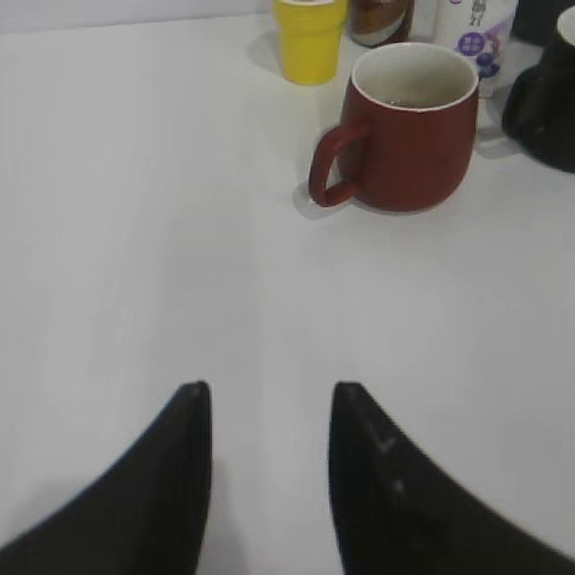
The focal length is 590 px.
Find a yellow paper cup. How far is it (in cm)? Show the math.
Position in the image: (309, 23)
Opposite edges: (280, 42), (339, 42)
Size in the image = 339 - 280 = 59 px
Real size: about 4.9 cm
Distance from the camera = focal length * real size / size in the image = 590 * 4.9 / 59 = 49.0 cm
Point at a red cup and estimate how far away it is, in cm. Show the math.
Position in the image: (400, 144)
Opposite edges: (389, 209), (399, 43)
Size in the image = sqrt((399 - 389)^2 + (209 - 43)^2) = 166 px
Real size: about 11.1 cm
Distance from the camera = focal length * real size / size in the image = 590 * 11.1 / 166 = 39.5 cm
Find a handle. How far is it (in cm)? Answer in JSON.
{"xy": [342, 137], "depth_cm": 36.0}
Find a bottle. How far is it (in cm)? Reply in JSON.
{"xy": [379, 23], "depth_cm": 52.7}
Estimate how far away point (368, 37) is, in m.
0.541
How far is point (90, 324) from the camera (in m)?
0.353
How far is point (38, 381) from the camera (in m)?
0.328
